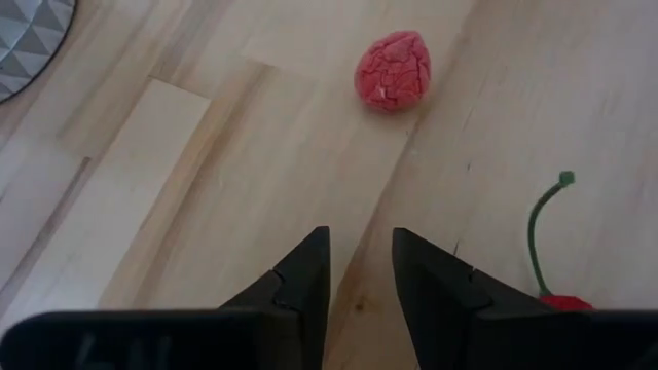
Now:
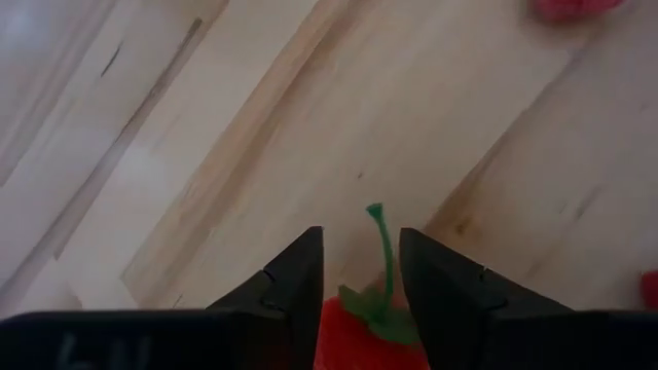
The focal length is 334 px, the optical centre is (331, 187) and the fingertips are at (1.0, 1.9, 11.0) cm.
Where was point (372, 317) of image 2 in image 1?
out of view
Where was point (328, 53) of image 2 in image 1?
[212, 169]
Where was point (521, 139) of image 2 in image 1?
[389, 210]
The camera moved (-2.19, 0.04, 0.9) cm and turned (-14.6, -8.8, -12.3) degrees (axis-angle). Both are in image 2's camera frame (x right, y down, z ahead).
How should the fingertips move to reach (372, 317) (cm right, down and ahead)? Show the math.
In image 1: out of view, so can't triangulate
Estimated depth ≈ 11.6 cm
Right of the camera = (x − centre x) × depth / focal length = (372 − 331) × 11.6 / 334 = 1.4 cm
Down from the camera = (y − centre y) × depth / focal length = (317 − 187) × 11.6 / 334 = 4.5 cm
Offset = (right, down, depth) − fingertips = (1.4, 4.5, 11.6) − (1.0, 1.9, 11.0) = (0.4, 2.6, 0.6) cm
Between the fingers? no
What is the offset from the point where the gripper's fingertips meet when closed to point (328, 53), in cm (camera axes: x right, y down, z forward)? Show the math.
In image 1: (212, 169)
Lens distortion: small
Corrected for the turn = (212, 169) rotated by (14.6, 8.8, 12.3) degrees = (278, 63)
Shift in x = 278 − 328 = -50 px
Pixels from centre = 278 − 331 = -53 px
Depth = (focal length × move right − pixels from centre × move ahead) / shift = (334 × (-2.19) − (-53) × 0.9) / (-50) = (-731.46 − (-47.7)) / (-50) = -683.76 / (-50) = 13.7 cm
Right of the camera = (x − centre x) × depth / focal length = (328 − 331) × 13.7 / 334 = -0.1 cm
Down from the camera = (y − centre y) × depth / focal length = (53 − 187) × 13.7 / 334 = -5.5 cm
Offset = (right, down, depth) − fingertips = (-0.1, -5.5, 13.7) − (1.0, 1.9, 11.0) = (-1.1, -7.4, 2.7) cm
Between the fingers? no
